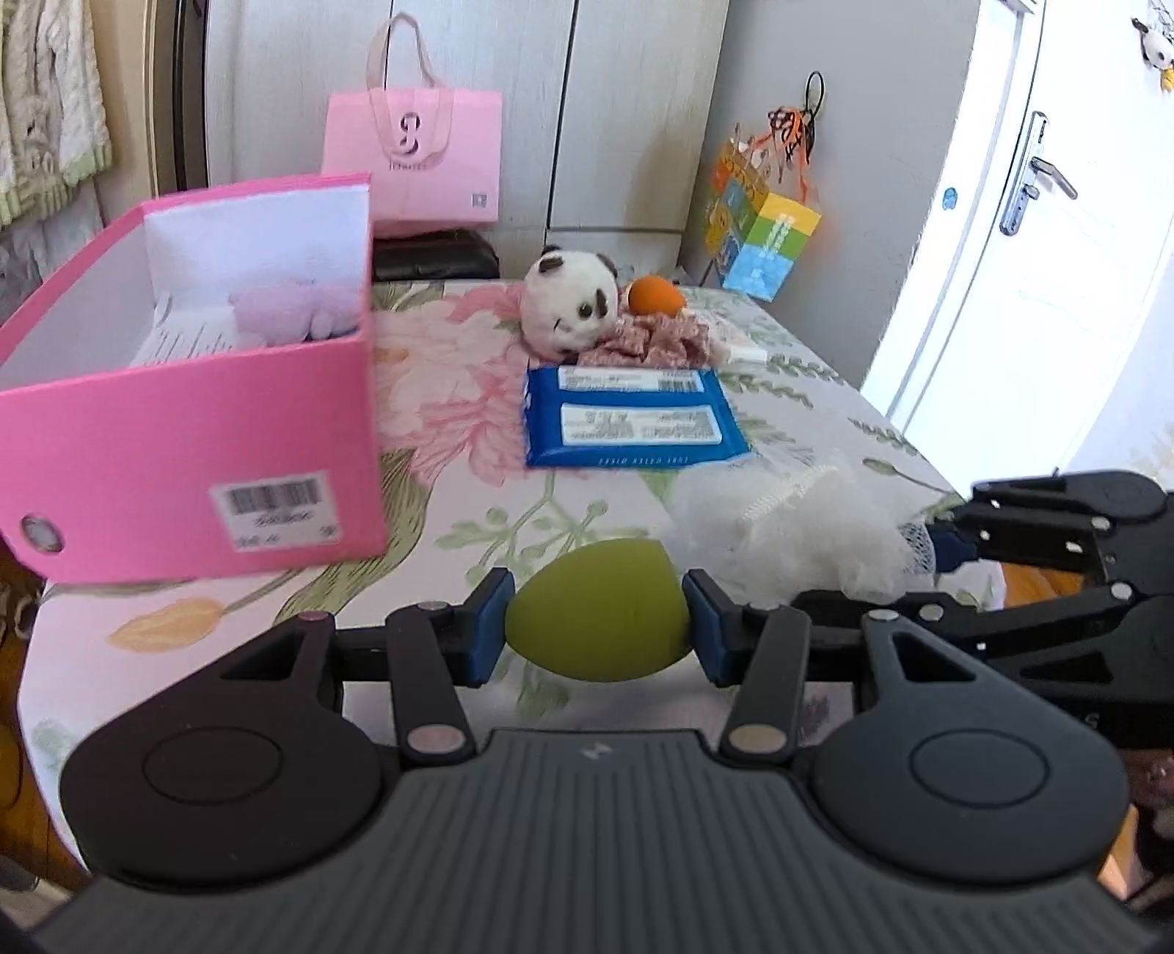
Would it be incorrect to say the green egg-shaped sponge at pixel (x=605, y=614) sits farther from the lens than the white panda-like plush at pixel (x=572, y=293)?
Answer: yes
If the picture were mirrored top-to-bottom, would the green egg-shaped sponge at pixel (x=605, y=614) then sit nearer the bottom edge than the blue packet at pixel (x=585, y=415)?
Answer: no
Treated as a south-up map, would the white panda-like plush at pixel (x=572, y=293) lie to the south of the green egg-shaped sponge at pixel (x=605, y=614)?
Answer: yes
